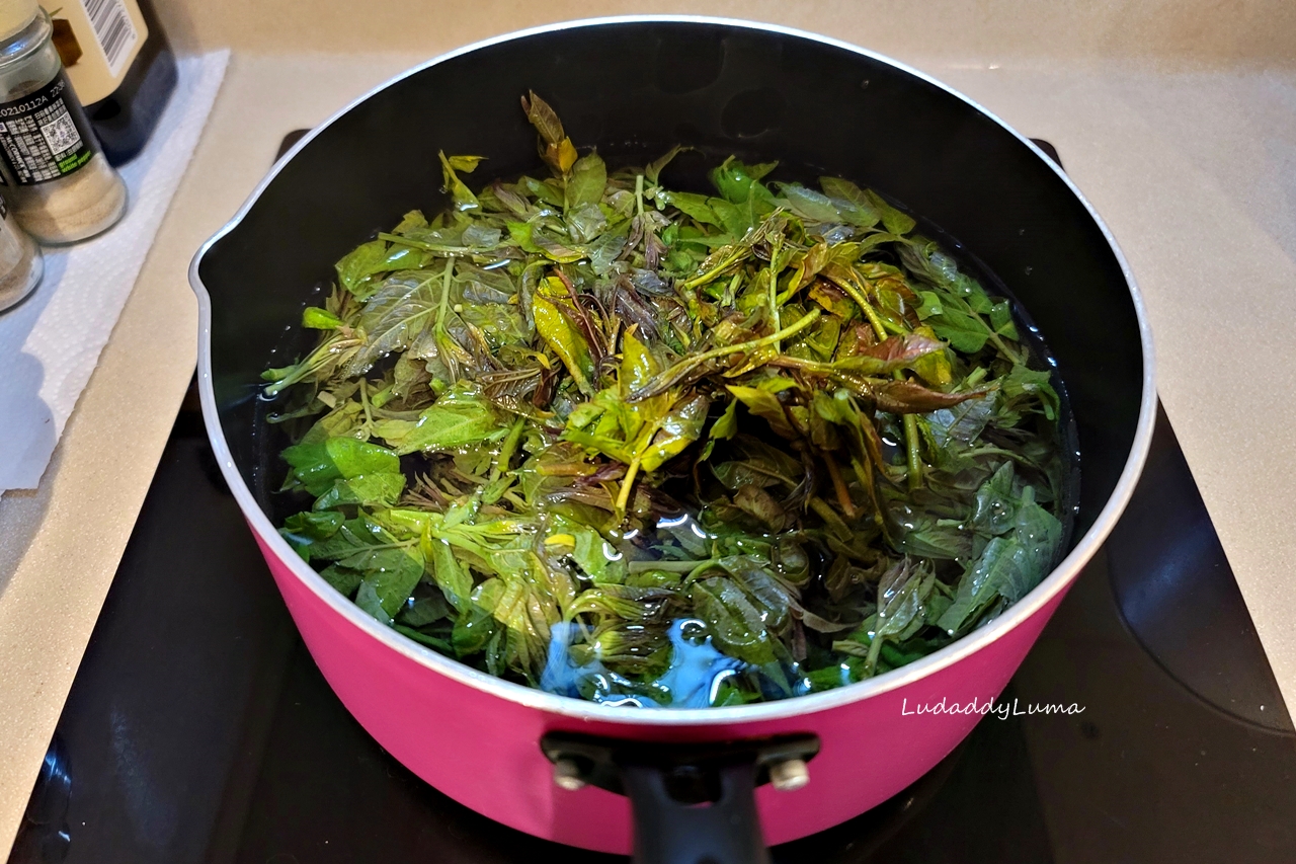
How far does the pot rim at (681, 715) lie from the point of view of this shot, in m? Approximately 0.208 m.
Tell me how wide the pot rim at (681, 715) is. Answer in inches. 6.8 in or so.
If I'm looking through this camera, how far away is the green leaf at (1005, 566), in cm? Looks like 27.2 cm.
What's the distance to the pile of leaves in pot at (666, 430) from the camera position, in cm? The depth is 26.2 cm.
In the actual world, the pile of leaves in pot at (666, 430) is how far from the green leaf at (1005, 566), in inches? Roughly 3.4 in in a straight line.
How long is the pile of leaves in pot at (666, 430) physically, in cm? Roughly 19.3 cm at its longest.
